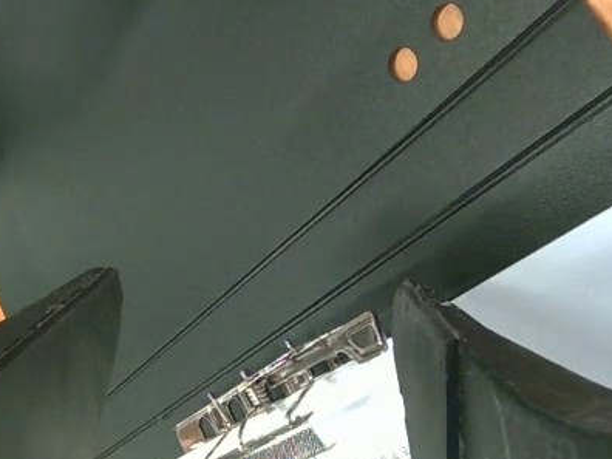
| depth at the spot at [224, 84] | 19.6 centimetres |
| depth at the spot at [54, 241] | 29.1 centimetres |
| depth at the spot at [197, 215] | 22.0 centimetres |
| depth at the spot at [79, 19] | 23.9 centimetres |
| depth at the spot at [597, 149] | 13.1 centimetres |
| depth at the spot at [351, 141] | 17.1 centimetres |
